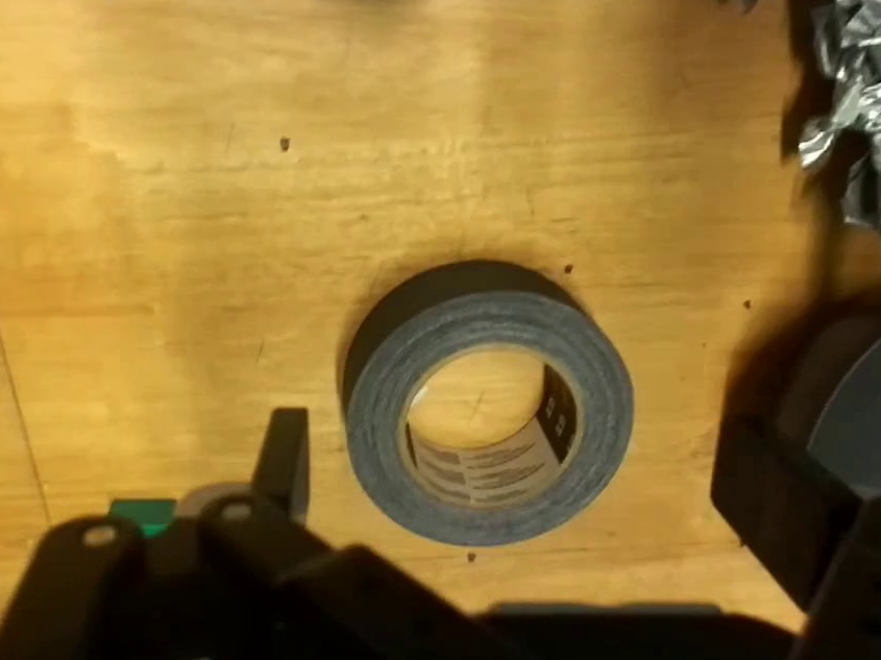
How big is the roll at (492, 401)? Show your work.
Real size ≈ 12.3 cm
Opposite edges: (345, 419), (629, 385)
Apparent size = √((629 − 345)² + (419 − 385)²) = 286 px
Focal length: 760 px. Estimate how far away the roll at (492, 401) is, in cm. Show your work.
Depth = focal length × real size / apparent size = 760 × 12.3 / 286 = 32.7 cm
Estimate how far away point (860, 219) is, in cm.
33.2
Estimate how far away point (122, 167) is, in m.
0.333
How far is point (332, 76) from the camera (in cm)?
32.3
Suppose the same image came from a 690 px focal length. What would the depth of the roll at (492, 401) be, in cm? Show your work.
Depth = focal length × real size / apparent size = 690 × 12.3 / 286 = 29.7 cm
